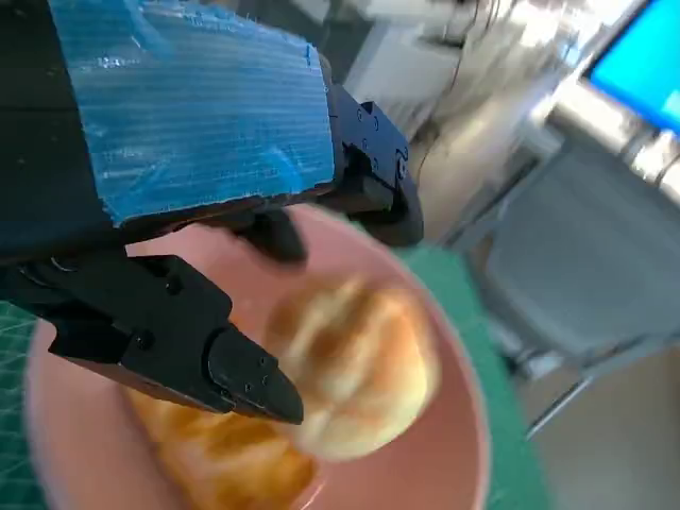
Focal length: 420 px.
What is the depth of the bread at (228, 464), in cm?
19.8
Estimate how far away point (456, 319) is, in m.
0.415
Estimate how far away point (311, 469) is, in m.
0.209
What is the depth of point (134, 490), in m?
0.162
